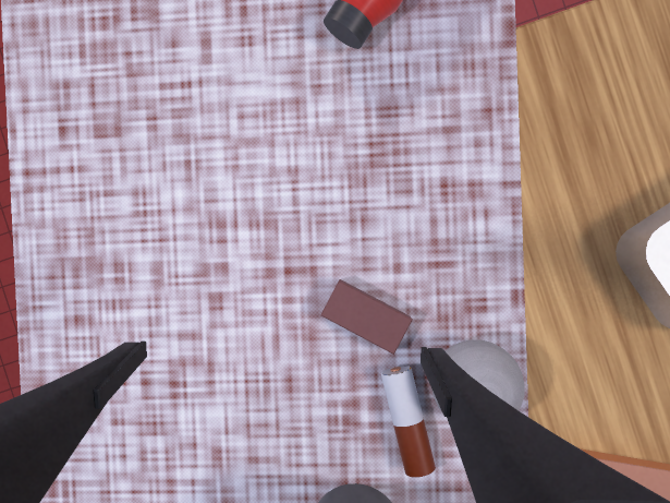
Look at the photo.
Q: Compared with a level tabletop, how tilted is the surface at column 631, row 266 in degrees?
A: 90
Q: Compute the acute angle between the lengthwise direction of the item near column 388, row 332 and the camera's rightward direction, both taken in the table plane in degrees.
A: 28
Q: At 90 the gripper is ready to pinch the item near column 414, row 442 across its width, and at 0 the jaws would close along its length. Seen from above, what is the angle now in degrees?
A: 75
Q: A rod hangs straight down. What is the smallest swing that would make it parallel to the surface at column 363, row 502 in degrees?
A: 8
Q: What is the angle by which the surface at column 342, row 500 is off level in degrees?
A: 82
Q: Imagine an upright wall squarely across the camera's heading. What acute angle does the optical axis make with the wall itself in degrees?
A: 3
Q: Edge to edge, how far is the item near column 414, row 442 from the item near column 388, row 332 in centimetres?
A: 1.1
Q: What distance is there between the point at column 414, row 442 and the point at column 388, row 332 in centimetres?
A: 7.4
